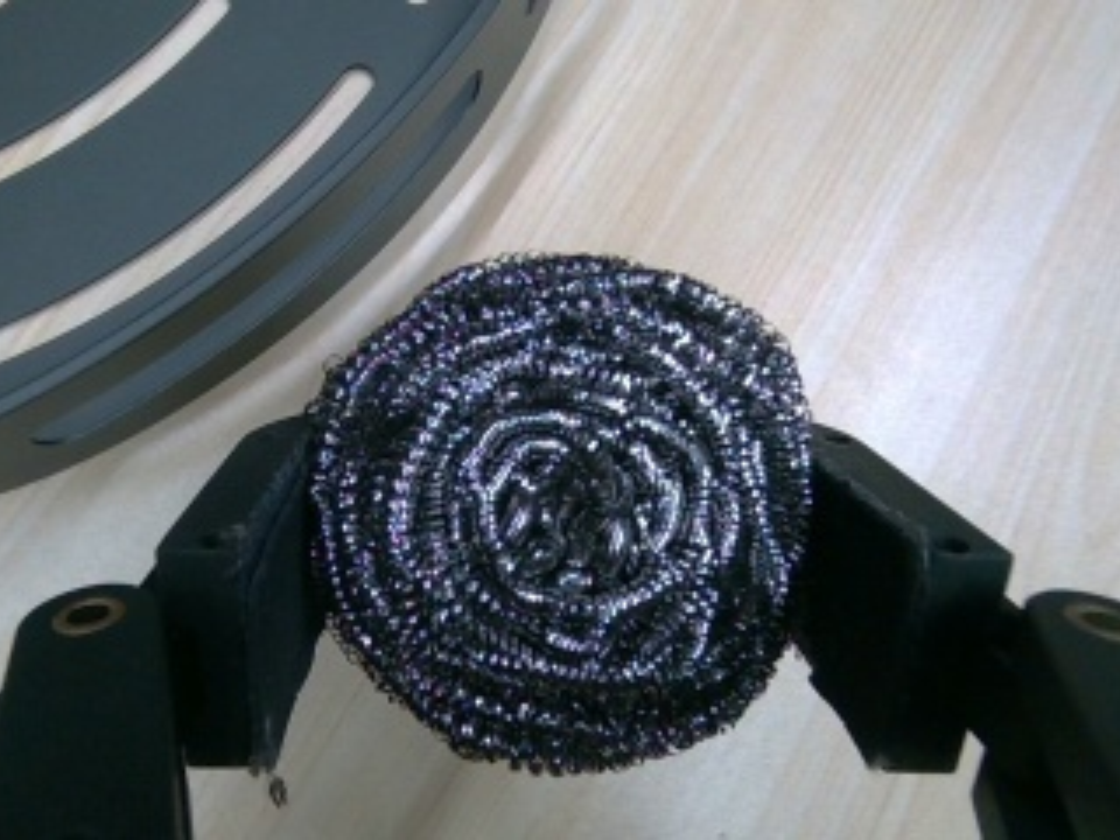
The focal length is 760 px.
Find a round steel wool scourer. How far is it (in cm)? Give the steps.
Pixel: (561, 470)
Endpoints: (558, 257), (558, 771)
Apparent size = 771 - 257 = 514 px
True size ~ 5.5 cm
Distance = focal length * true size / apparent size = 760 * 5.5 / 514 = 8.1 cm
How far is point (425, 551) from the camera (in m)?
0.081
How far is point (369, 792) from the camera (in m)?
0.152
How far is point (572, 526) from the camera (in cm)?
8.0
